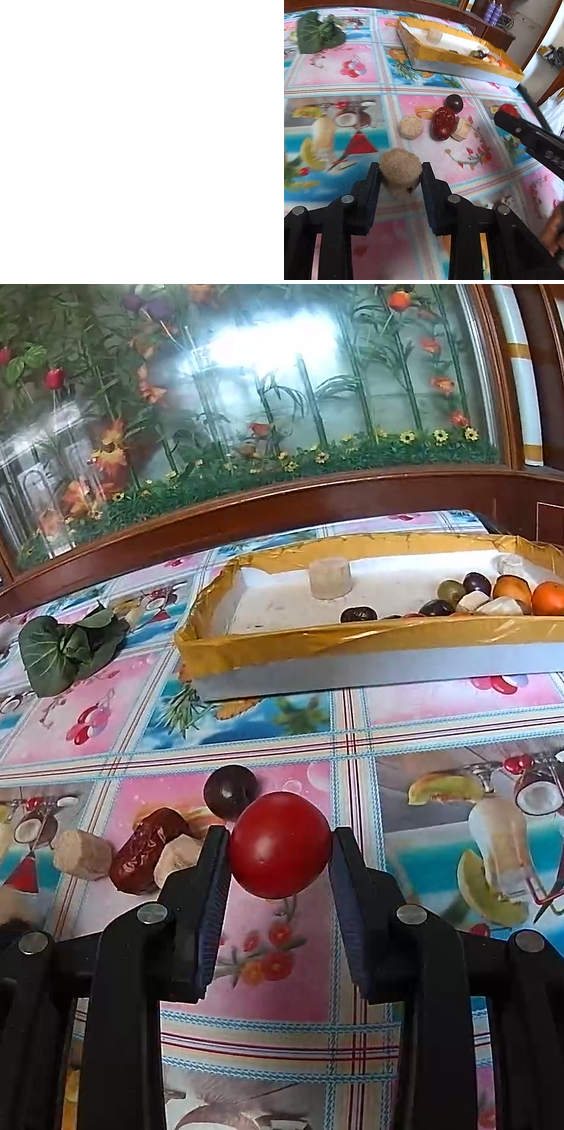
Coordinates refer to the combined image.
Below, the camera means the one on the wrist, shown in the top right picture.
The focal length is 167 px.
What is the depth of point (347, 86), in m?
0.213
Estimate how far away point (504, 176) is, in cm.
17.9
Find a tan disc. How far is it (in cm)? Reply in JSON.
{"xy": [410, 126], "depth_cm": 16.7}
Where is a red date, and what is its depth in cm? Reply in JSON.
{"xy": [443, 122], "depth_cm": 18.1}
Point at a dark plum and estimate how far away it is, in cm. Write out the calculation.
Location: (454, 103)
Opposite edges: (446, 96), (463, 108)
Apparent size = √((463 - 446)² + (108 - 96)²) = 21 px
Actual size ≈ 2.7 cm
Depth = focal length · actual size / apparent size = 167 · 2.7 / 21 = 21.5 cm
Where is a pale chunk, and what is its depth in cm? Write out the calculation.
Location: (462, 130)
Opposite edges: (457, 140), (466, 119)
Apparent size = √((466 - 457)² + (140 - 119)²) = 23 px
Actual size ≈ 2.6 cm
Depth = focal length · actual size / apparent size = 167 · 2.6 / 23 = 18.9 cm
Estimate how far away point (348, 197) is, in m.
0.079
